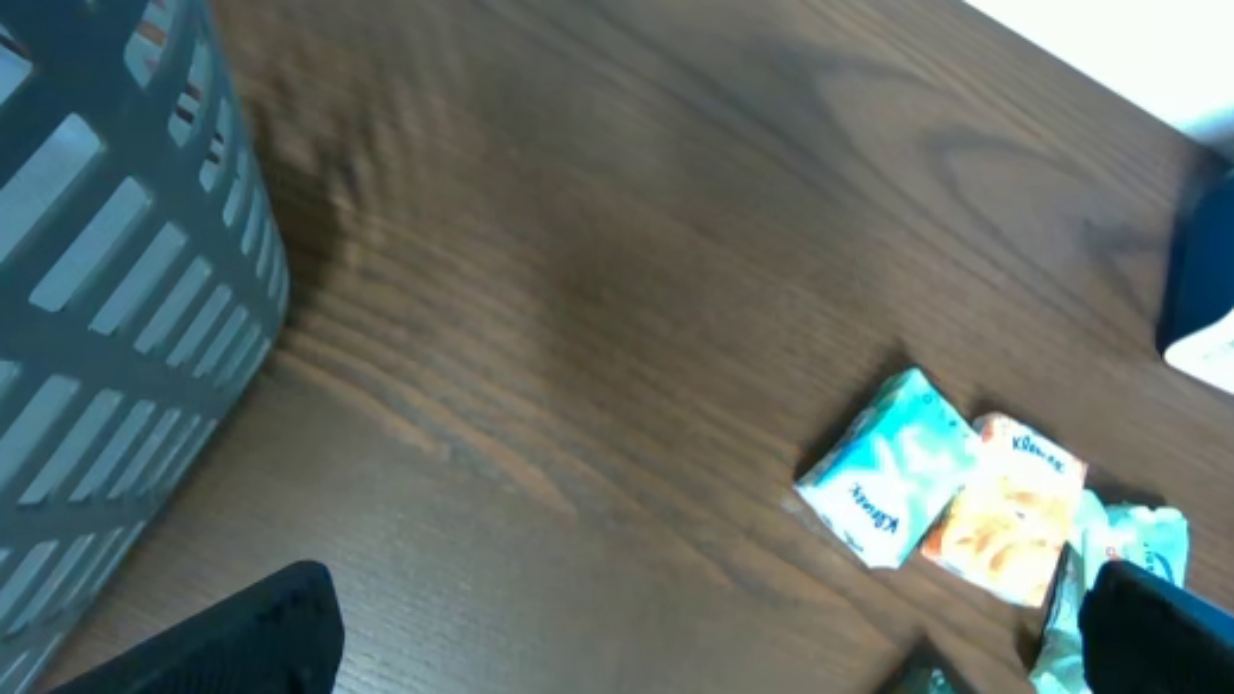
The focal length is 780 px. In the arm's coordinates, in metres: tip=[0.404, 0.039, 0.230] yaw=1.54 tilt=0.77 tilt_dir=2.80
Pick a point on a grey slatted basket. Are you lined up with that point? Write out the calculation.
Grey slatted basket: pixel (110, 241)
Going straight down, the gripper lands at: (533, 562)
Error right in the image ≈ -0.103 m
Error up in the image ≈ 0.066 m
Image right, in the arm's axes = (cos(yaw), sin(yaw)) = (cos(1.54), sin(1.54)) = (0.031, 1.000)
Image up, in the arm's axes = (-sin(yaw), cos(yaw)) = (-1.000, 0.031)
Move = error right × image right + error up × image up = -0.103 × (0.031, 1.000) + 0.066 × (-1.000, 0.031) = (-0.069, -0.101) m
New position = tip + move = (0.404, 0.039) + (-0.069, -0.101) = (0.335, -0.062) m
Length of the move = √((-0.069)² + (-0.101)²) = 0.122 m
Lined up (within 0.02 m)? 0.122 ≥ 0.02, so no
